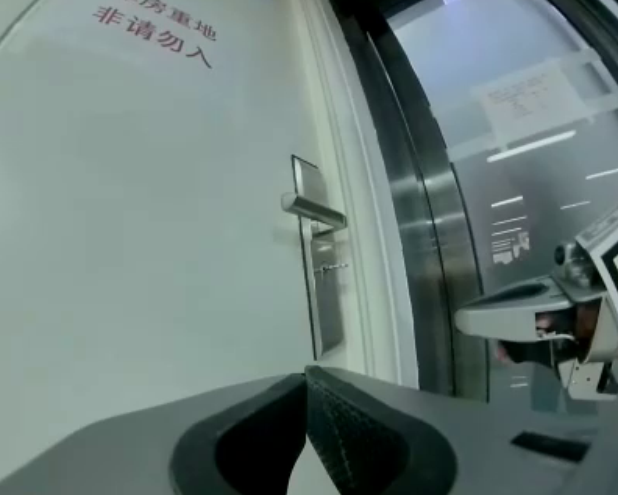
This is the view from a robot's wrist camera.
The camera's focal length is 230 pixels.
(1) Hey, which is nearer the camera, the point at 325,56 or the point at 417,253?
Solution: Between the point at 325,56 and the point at 417,253, the one that comes first in depth is the point at 325,56.
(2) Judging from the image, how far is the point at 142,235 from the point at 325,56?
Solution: The 3D distance between the point at 142,235 and the point at 325,56 comes to 0.645 m.
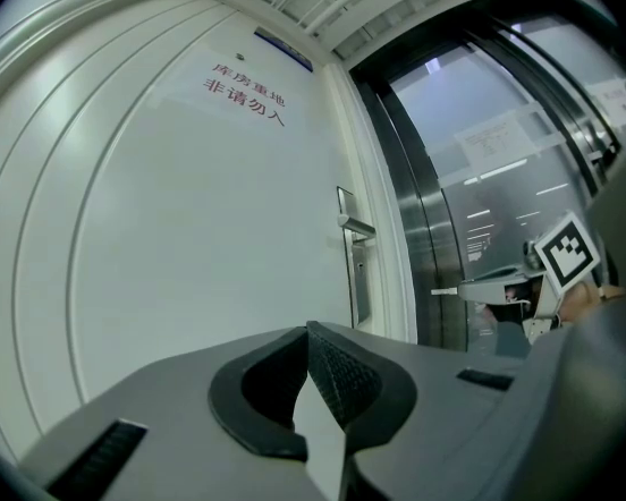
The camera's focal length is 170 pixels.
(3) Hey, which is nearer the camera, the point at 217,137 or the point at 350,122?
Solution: Between the point at 217,137 and the point at 350,122, the one that comes first in depth is the point at 217,137.
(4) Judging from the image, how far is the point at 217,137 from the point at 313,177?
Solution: The 3D distance between the point at 217,137 and the point at 313,177 comes to 0.205 m.
